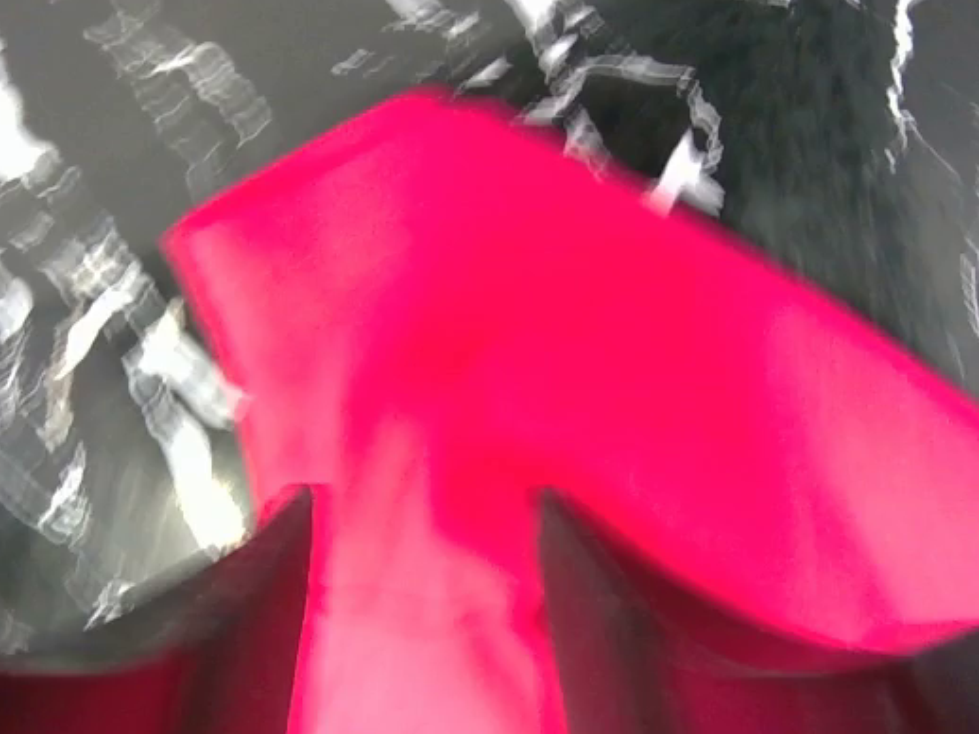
[request] Give me the side offset to the red cloth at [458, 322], measured from the fingertips. (in inches)
[reply] Right 0.3 inches
[request] Tell me how much farther the gripper must advance to line up with the red cloth. (in inches)
[reply] 1.2 inches
